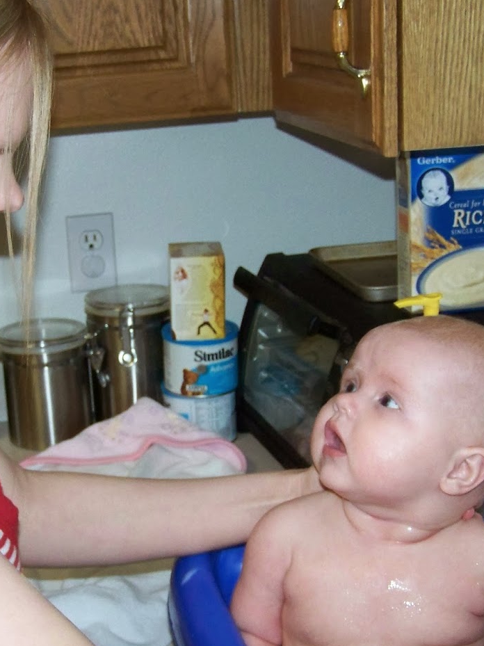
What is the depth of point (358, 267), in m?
1.533
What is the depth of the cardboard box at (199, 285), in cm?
154.6
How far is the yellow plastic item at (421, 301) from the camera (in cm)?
112.6
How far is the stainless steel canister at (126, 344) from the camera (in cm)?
167.5
